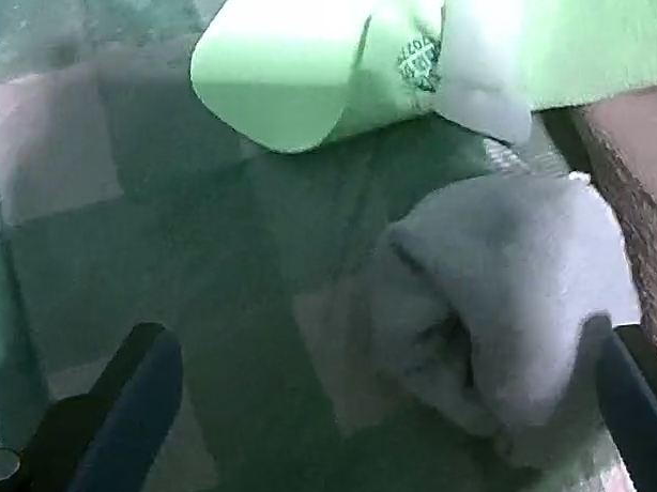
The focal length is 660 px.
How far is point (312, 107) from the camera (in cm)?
14.8
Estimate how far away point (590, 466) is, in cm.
14.6
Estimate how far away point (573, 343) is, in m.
0.114
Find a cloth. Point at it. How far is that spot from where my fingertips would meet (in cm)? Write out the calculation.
Where the fingertips would meet: at (384, 327), depth ≈ 13.1 cm
Cloth: at (499, 287), depth ≈ 11.4 cm
Forward = object depth − fingertip depth = 11.4 − 13.1 = -1.7 cm
Right of the fingertips ≈ 2.0 cm
Down from the fingertips ≈ -1.2 cm
Straight-line distance = √(forward² + right² + down²) = √((-1.7)² + 2.0² + (-1.2)²) = 2.9 cm
